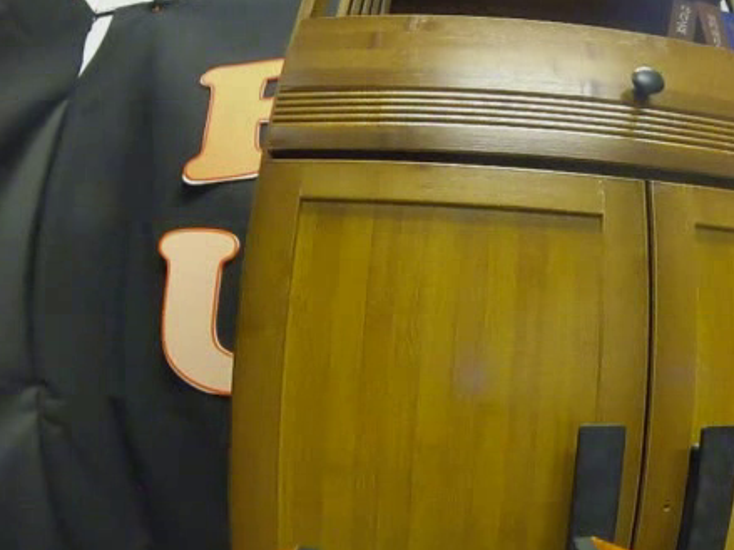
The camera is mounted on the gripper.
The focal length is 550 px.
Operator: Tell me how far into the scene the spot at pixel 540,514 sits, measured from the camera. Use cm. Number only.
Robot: 31.8
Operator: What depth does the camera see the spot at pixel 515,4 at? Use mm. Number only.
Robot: 834
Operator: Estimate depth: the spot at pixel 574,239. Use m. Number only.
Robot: 0.350
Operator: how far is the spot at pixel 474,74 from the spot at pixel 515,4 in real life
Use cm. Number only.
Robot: 61.5
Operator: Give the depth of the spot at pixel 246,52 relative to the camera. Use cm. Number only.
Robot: 102.2
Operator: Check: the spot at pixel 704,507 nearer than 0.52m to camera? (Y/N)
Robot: Y.
